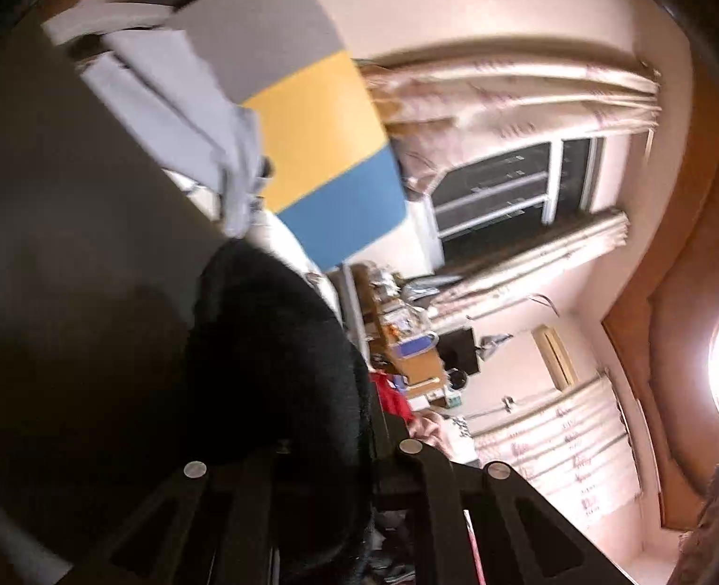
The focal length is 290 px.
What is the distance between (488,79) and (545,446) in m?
3.296

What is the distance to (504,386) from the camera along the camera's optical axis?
286.4 centimetres

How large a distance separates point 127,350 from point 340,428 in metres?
0.188

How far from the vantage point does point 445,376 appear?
236.5cm

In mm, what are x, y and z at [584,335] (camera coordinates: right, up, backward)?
(2747, -460, -2744)

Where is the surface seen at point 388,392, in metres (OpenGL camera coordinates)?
(0.081, -0.276, -0.772)

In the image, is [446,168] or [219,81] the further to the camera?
[446,168]

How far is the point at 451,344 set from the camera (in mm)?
2640

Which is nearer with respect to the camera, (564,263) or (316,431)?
(316,431)

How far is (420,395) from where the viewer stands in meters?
2.349

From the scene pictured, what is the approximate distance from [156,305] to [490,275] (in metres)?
1.877

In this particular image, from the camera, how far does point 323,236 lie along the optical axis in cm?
106.6

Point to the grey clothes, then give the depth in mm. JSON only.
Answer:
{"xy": [179, 100], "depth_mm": 388}

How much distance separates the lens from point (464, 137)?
931 mm

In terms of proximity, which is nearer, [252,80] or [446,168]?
[252,80]

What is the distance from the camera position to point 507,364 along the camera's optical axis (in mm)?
2950

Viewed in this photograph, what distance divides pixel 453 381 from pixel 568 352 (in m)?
1.565

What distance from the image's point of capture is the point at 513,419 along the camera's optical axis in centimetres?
266.9

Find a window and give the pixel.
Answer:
(494,185)
